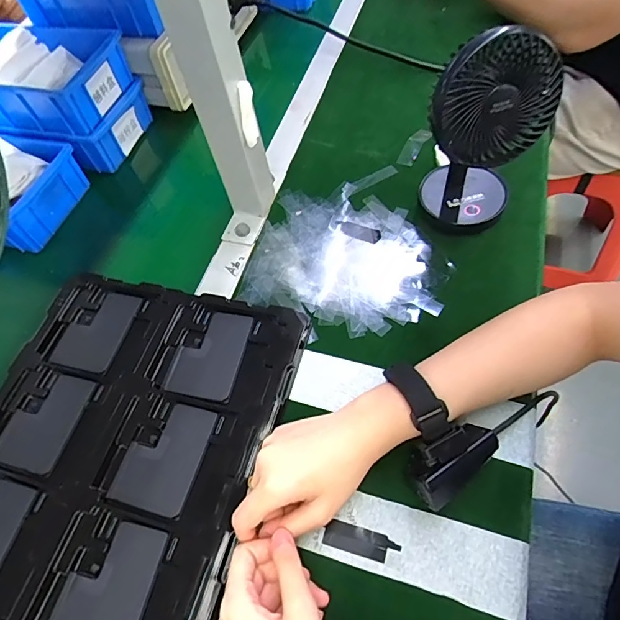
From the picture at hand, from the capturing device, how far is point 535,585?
0.441m

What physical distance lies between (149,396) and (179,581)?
6.15 inches

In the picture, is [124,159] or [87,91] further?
[124,159]

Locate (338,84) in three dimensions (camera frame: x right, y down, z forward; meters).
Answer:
(0.042, -0.333, 0.651)

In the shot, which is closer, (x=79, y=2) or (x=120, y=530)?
(x=120, y=530)

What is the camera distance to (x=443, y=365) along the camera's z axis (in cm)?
34.5

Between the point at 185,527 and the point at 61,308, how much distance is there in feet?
0.908

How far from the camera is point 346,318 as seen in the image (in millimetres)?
444

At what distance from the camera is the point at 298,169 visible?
1.886ft

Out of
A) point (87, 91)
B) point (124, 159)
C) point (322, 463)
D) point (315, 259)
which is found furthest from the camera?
point (124, 159)

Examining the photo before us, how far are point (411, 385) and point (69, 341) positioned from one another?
352 mm

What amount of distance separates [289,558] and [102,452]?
19.5 cm

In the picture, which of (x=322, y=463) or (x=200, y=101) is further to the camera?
(x=200, y=101)

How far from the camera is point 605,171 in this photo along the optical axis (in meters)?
1.039

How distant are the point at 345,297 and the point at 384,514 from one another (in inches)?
8.13

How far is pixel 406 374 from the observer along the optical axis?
1.149 feet

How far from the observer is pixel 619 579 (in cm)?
42.9

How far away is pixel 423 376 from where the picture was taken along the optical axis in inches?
13.57

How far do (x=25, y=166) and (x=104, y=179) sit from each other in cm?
10.1

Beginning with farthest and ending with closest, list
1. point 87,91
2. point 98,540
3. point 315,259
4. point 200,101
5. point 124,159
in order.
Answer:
point 124,159 → point 87,91 → point 315,259 → point 200,101 → point 98,540

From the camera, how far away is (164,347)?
17.25 inches

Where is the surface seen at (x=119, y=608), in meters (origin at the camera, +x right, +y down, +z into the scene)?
(-0.141, 0.221, 0.326)

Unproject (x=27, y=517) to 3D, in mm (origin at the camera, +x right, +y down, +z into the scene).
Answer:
(-239, 176, 373)
